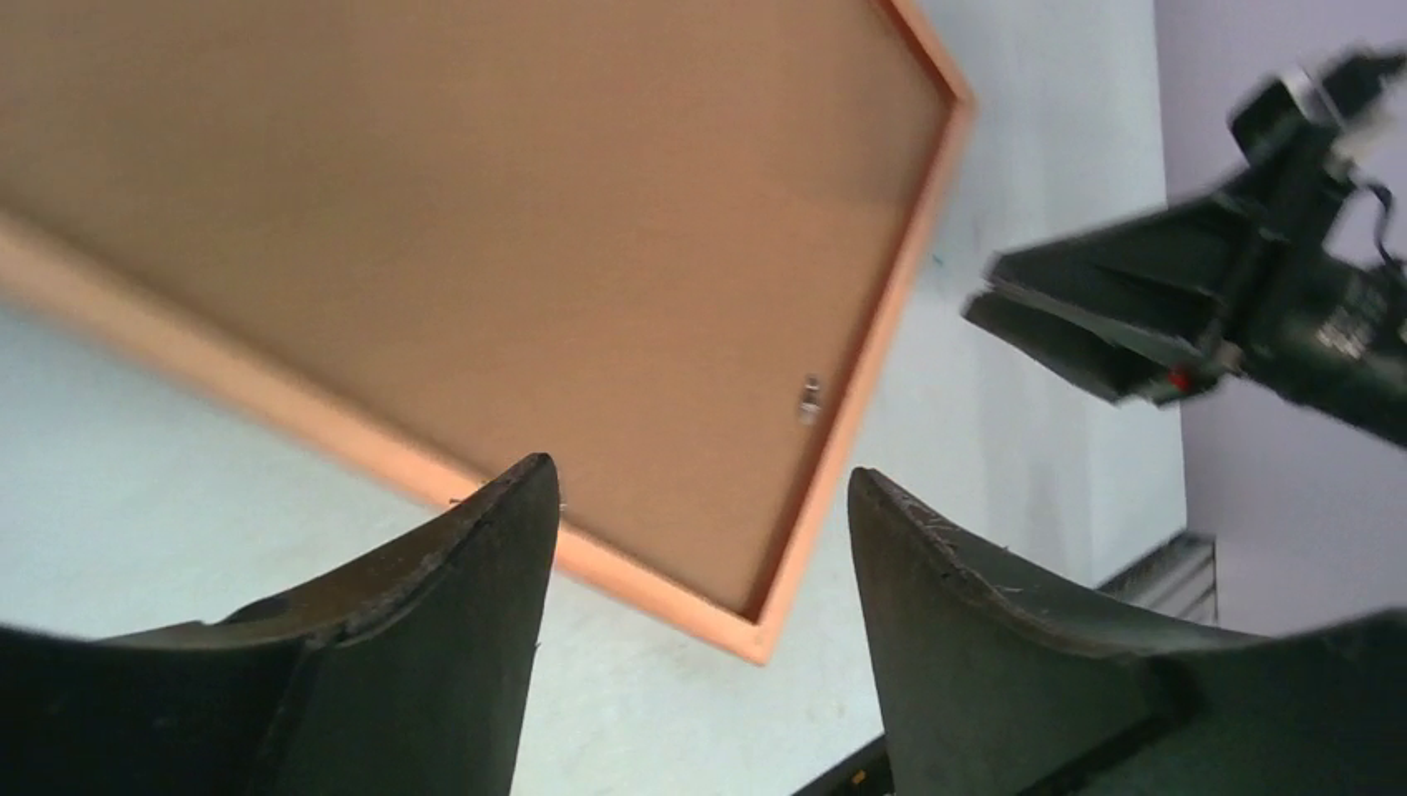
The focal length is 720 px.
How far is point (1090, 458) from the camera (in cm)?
53.5
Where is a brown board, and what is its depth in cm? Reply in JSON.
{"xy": [498, 216], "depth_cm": 24.9}
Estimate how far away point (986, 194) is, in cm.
44.8
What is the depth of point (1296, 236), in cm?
25.5
